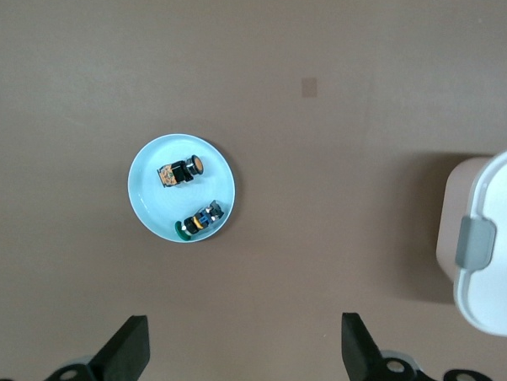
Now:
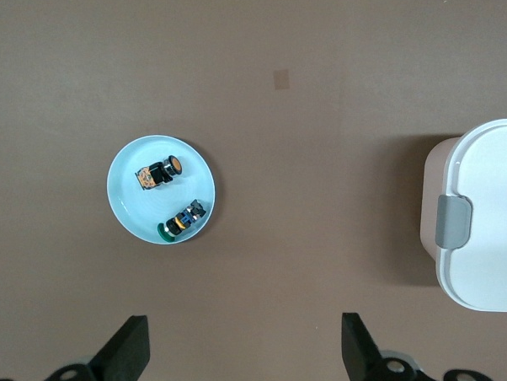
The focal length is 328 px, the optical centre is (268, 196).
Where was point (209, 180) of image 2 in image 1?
[229, 182]
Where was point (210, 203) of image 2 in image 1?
[229, 205]
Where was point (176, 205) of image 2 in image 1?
[195, 204]
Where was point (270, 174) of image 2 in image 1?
[291, 181]
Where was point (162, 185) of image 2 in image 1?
[182, 184]
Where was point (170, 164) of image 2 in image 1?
[192, 164]
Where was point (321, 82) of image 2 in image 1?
[349, 92]
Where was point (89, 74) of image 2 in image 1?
[118, 69]
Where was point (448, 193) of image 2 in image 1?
[473, 215]
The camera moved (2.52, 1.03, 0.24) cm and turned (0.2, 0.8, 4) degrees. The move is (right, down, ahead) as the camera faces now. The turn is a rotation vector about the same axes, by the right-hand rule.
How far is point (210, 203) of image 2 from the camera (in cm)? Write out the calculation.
Same point in image 1: (229, 205)
Lens distortion: small
Corrected for the turn = (229, 205) rotated by (-0.2, -0.8, -4) degrees = (225, 209)
Disparity in x = 225 - 210 = 15 px
Pixels from centre = 225 - 268 = -43 px
Depth = (focal length * move right - pixels from centre * move ahead) / disparity = (328 * 2.52 - (-43) * 0.24) / 15 = (826.56 - (-10.32)) / 15 = 836.88 / 15 = 55.8 cm
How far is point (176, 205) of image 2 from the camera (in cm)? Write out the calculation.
Same point in image 1: (195, 204)
Lens distortion: small
Corrected for the turn = (195, 204) rotated by (-0.2, -0.8, -4) degrees = (191, 210)
Disparity in x = 191 - 176 = 15 px
Pixels from centre = 191 - 268 = -77 px
Depth = (focal length * move right - pixels from centre * move ahead) / disparity = (328 * 2.52 - (-77) * 0.24) / 15 = (826.56 - (-18.48)) / 15 = 845.04 / 15 = 56.3 cm
